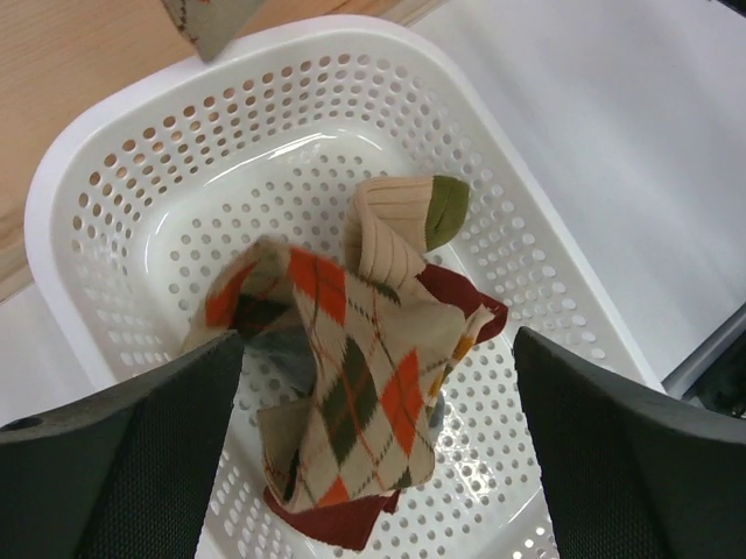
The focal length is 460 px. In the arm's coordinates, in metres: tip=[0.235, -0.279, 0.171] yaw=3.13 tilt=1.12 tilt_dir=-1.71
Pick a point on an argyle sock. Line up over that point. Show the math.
Argyle sock: at (350, 396)
Where the gripper would land: (337, 353)
Offset right in the picture ≈ 0.008 m
Offset up in the picture ≈ -0.021 m
Picture right, in the arm's axes = (cos(yaw), sin(yaw)) = (cos(3.13), sin(3.13)) = (-1.000, 0.012)
Picture up, in the arm's axes = (-sin(yaw), cos(yaw)) = (-0.012, -1.000)
Move = offset right * picture right + offset up * picture up = 0.008 * (-1.000, 0.012) + (-0.021) * (-0.012, -1.000) = (-0.008, 0.021) m
Goal = tip + move = (0.235, -0.279) + (-0.008, 0.021) = (0.227, -0.258) m
Distance to move = sqrt((-0.008)^2 + 0.021^2) = 0.022 m
Lined up already (within 0.02 m)? 0.022 >= 0.02, so no
